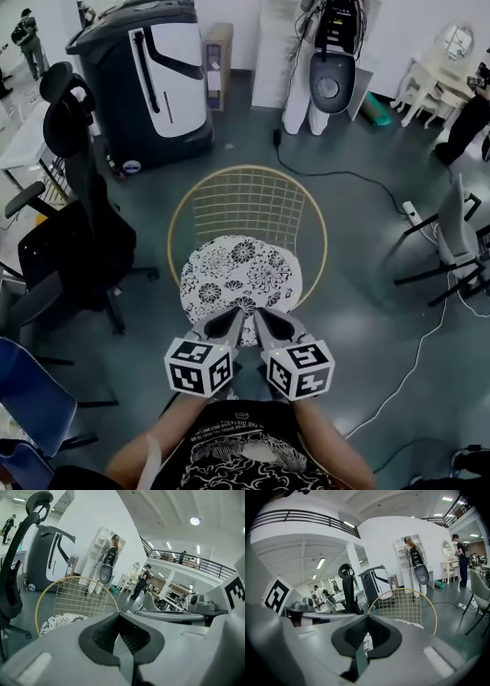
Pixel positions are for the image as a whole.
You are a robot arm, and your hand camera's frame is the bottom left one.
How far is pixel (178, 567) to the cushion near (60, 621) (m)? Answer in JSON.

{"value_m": 5.31}

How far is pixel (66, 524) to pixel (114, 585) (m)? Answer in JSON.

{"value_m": 2.74}

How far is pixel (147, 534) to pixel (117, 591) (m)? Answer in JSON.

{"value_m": 6.40}

